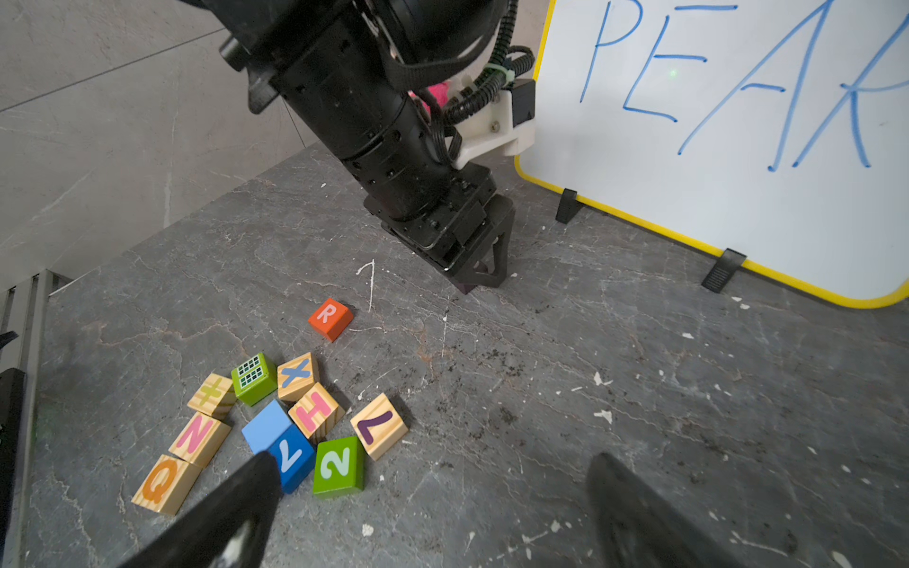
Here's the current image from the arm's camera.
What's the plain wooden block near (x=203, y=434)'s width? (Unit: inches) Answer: 1.2 inches
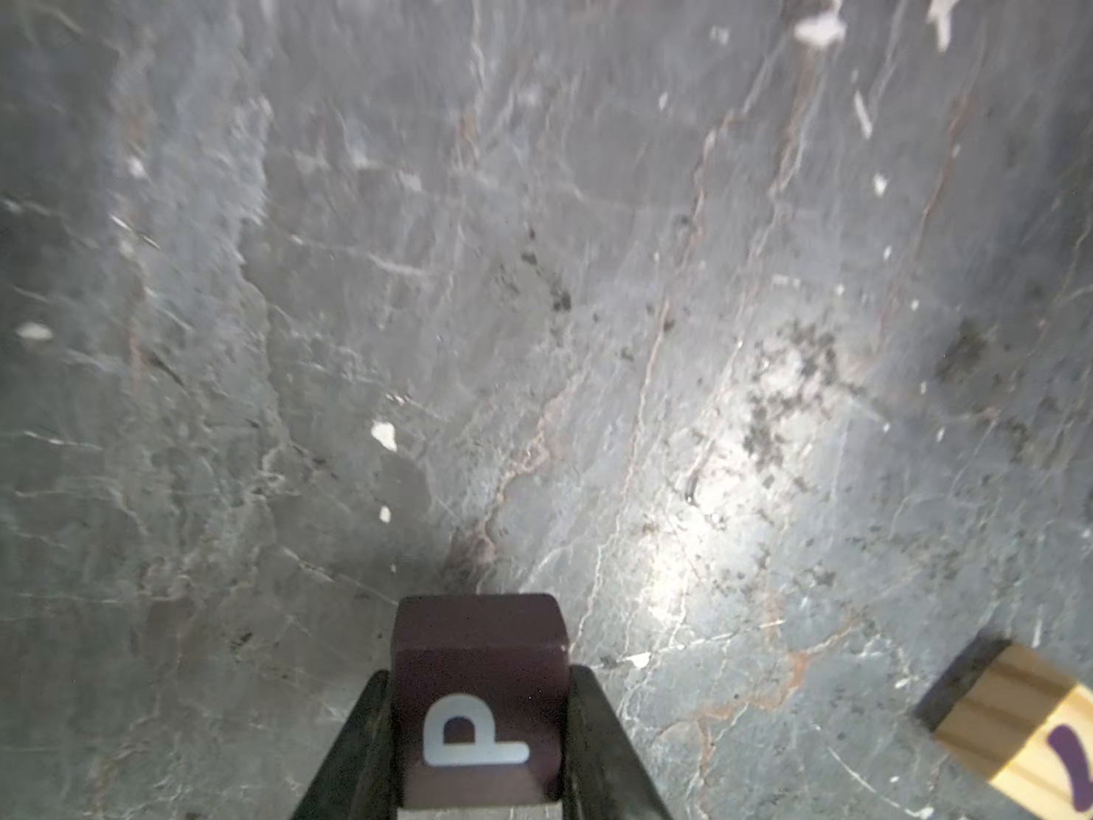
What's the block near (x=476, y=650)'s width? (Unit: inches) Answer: 1.1 inches
